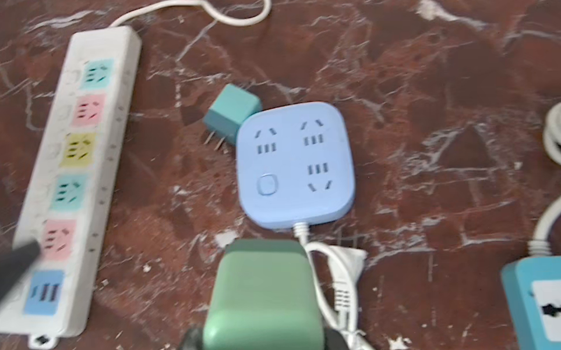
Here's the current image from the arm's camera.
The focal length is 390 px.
### camera to the green two-port USB plug at <261, 308> distance pls
In millimeters, please. Just the number.
76

### camera to the blue square plastic socket at <294, 165> distance pls
In millimeters, please. Just the number.
340

### camera to point <281, 55> distance pls
In millimeters, please. Just the number.
413

### camera to point <329, 240> distance pls
In millimeters, please. Just the number.
347

### camera to point <361, 304> distance pls
In millimeters, please. Just the number.
328

### camera to point <321, 117> distance pls
In millimeters, please. Just the number.
348

### Let me check the distance from point <321, 117> to the blue square plastic socket at <294, 165>. In millimeters, please. Just the number.
48

